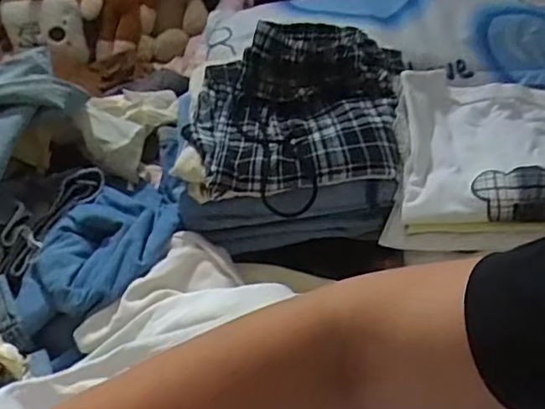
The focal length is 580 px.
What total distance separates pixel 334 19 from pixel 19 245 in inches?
25.39

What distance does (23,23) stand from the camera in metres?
1.15

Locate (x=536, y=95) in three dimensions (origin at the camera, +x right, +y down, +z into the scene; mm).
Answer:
(326, -135, 719)

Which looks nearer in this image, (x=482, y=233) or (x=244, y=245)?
(x=482, y=233)

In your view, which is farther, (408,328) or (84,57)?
(84,57)

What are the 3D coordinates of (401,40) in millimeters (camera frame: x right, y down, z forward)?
(203, -259, 918)

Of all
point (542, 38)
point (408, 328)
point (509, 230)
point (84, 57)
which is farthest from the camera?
point (84, 57)

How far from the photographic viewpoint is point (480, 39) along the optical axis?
0.95m

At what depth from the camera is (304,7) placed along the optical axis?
1.03 meters

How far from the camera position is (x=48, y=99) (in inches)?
26.51

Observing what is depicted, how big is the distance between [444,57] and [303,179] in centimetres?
50.8

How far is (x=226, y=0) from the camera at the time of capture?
4.062 feet

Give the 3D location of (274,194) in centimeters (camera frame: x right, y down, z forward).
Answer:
(0.2, -1.1, 62.9)

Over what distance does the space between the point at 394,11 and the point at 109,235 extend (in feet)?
2.21

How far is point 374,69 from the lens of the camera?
71.0cm

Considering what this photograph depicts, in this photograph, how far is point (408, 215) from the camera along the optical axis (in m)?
0.62

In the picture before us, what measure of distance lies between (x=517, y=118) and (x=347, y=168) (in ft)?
0.74

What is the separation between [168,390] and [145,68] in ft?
2.82

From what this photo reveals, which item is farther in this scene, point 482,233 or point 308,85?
point 308,85

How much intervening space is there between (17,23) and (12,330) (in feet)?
2.56

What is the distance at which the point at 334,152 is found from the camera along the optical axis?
0.63 meters

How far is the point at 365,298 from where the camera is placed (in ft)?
1.02

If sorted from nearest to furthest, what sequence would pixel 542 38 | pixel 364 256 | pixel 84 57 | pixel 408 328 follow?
pixel 408 328 < pixel 364 256 < pixel 542 38 < pixel 84 57
